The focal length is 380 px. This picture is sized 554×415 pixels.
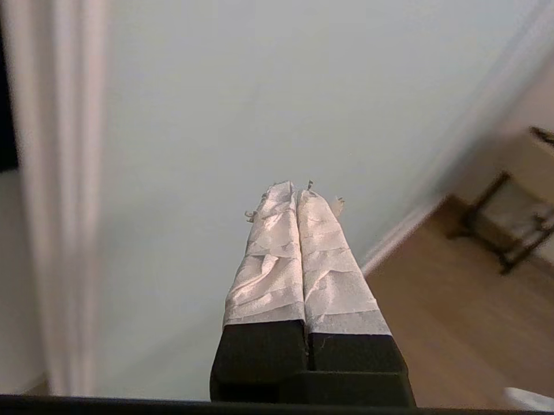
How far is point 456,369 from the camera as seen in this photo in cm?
139.7

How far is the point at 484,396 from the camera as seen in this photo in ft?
4.335

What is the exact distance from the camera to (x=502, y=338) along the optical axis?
1.611 m

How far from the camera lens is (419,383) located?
4.184 ft

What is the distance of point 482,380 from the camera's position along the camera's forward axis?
1388 millimetres

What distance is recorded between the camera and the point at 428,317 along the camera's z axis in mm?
1587

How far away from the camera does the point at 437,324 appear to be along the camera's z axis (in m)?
1.569

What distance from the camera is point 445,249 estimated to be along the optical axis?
1.997m
